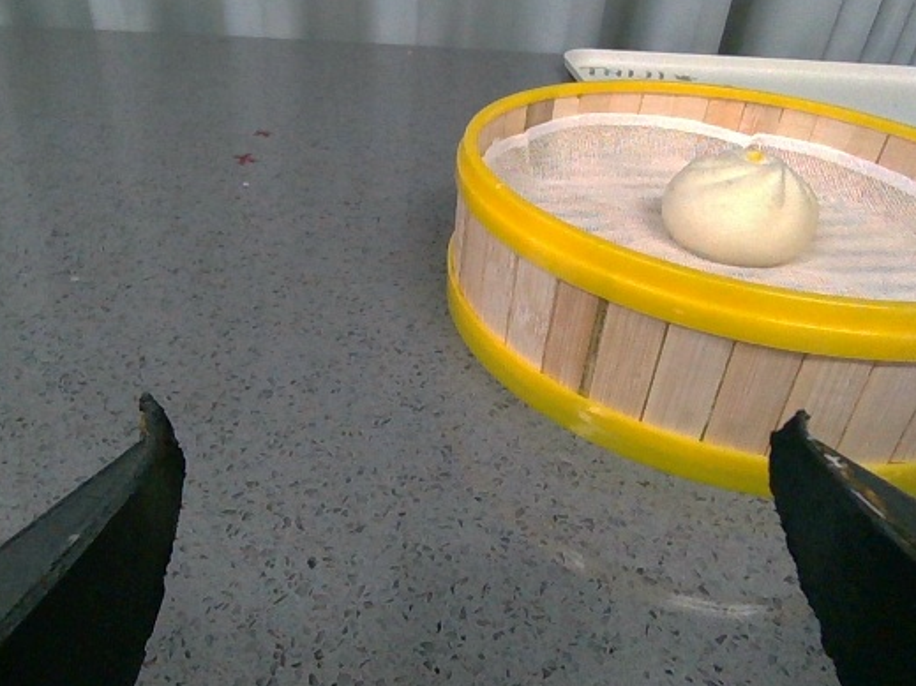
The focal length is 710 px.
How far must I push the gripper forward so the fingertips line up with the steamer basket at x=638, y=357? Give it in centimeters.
The steamer basket at x=638, y=357 is 9.2 centimeters ahead.
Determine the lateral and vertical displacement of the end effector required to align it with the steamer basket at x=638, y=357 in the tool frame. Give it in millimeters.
You'd move 59 millimeters to the right and 46 millimeters down.
